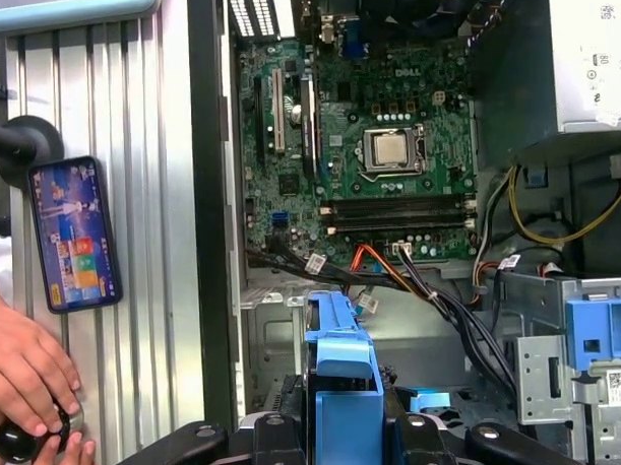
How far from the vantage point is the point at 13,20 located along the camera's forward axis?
0.432 metres

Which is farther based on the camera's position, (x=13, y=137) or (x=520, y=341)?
(x=13, y=137)

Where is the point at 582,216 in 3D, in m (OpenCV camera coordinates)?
(0.283, -0.016, 0.411)

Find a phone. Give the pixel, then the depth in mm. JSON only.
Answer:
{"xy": [77, 233], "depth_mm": 439}

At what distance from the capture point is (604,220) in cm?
37.6

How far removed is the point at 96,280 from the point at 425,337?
0.366m

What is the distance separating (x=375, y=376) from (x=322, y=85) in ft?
1.199

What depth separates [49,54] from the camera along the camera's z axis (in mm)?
458

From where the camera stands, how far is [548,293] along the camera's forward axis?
29.4 cm

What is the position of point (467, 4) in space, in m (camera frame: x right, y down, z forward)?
(0.133, -0.194, 0.339)

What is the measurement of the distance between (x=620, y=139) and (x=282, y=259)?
296 mm

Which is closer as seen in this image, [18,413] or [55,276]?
[18,413]

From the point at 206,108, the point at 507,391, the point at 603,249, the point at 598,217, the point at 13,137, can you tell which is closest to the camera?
the point at 206,108

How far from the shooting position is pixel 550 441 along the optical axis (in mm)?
292

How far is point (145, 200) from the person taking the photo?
0.450m

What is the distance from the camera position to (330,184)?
0.427 metres

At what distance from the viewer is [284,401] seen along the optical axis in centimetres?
13.0

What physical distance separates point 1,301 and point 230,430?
0.350 meters
